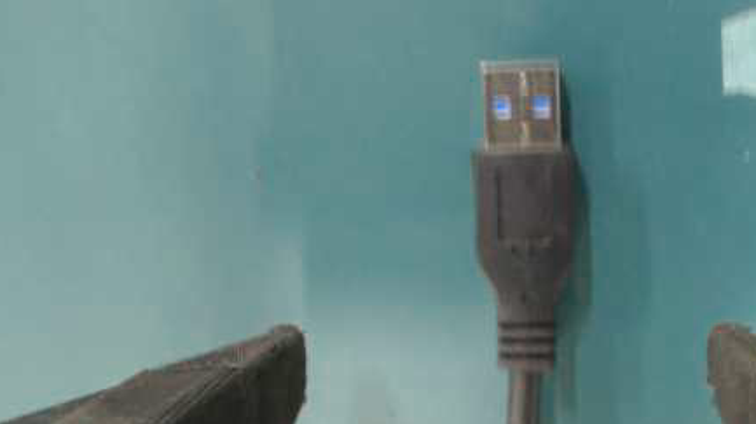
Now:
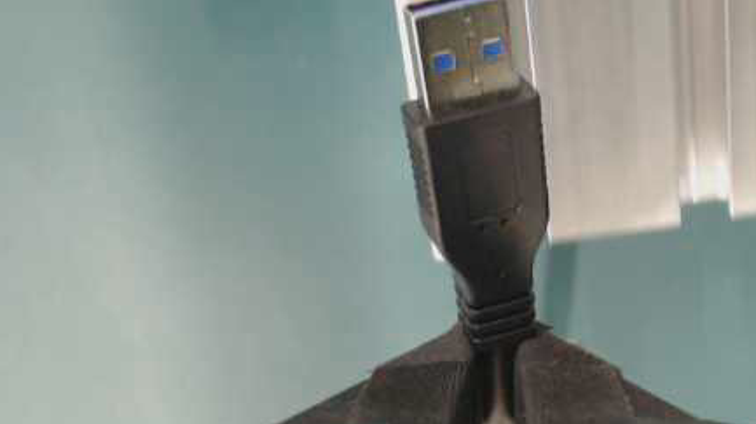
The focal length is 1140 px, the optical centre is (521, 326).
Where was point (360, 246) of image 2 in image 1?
out of view
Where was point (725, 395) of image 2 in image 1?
out of view
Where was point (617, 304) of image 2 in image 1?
out of view
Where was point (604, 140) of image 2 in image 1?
out of view
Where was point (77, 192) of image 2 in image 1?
out of view
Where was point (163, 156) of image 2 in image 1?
out of view
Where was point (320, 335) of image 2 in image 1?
out of view
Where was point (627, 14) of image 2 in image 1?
out of view
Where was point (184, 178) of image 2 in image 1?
out of view
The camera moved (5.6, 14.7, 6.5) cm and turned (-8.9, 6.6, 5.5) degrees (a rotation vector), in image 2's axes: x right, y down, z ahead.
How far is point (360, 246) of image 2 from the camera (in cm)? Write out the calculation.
Same point in image 1: out of view, so can't triangulate
Depth ≈ 20.8 cm
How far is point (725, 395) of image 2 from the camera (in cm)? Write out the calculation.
Same point in image 1: out of view, so can't triangulate
Depth ≈ 23.2 cm
